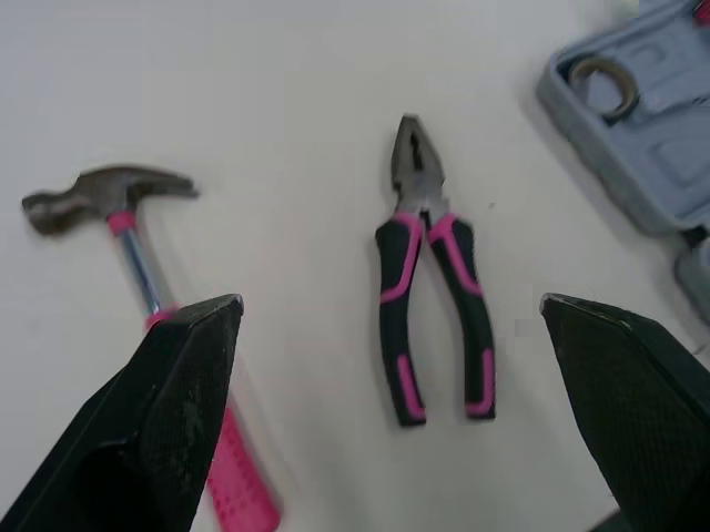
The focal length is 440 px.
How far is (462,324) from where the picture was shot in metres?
0.205

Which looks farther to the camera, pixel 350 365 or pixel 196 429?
pixel 350 365

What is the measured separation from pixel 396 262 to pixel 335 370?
2.27 inches

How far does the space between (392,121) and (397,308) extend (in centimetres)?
11.0

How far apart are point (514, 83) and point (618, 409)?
23.4 centimetres

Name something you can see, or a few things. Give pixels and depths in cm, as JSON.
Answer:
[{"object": "pliers", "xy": [398, 258], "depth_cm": 20.5}]

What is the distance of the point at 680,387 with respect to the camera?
6.1 centimetres

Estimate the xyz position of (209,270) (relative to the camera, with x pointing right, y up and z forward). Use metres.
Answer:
(-0.071, -0.001, 0.211)

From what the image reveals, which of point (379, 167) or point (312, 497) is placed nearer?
point (312, 497)

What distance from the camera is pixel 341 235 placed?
0.222 m

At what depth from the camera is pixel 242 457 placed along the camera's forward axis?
183mm

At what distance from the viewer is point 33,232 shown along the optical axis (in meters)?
0.209

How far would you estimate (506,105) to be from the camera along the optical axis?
25.3cm

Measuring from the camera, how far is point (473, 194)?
235 mm

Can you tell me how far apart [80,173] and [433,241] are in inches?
7.12

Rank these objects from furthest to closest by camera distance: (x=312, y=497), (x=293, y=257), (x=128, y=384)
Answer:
(x=293, y=257) > (x=312, y=497) > (x=128, y=384)

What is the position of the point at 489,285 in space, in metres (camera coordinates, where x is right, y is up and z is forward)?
(0.067, -0.008, 0.220)

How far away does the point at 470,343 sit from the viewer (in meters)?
0.199
